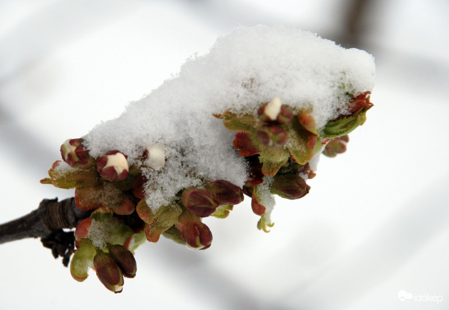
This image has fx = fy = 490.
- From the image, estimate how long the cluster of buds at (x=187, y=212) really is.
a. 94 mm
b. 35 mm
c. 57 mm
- c
